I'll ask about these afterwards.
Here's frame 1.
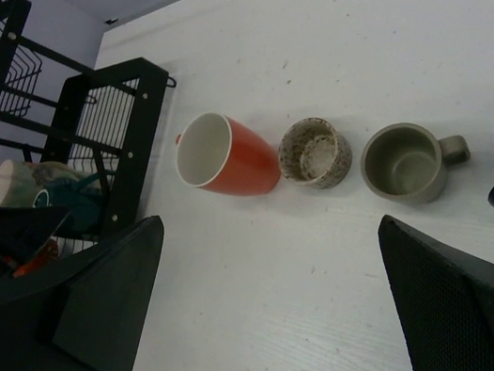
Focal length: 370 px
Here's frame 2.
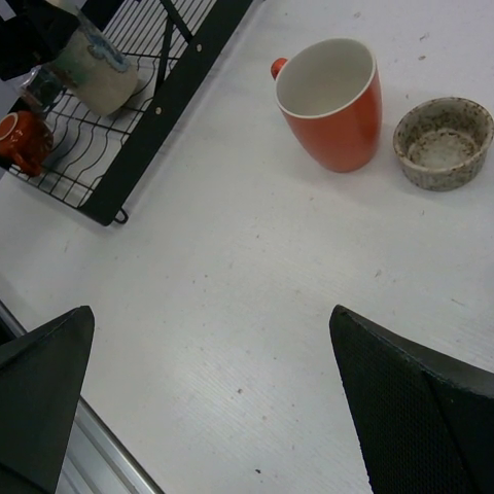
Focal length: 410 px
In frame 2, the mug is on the left.
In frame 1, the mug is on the right.
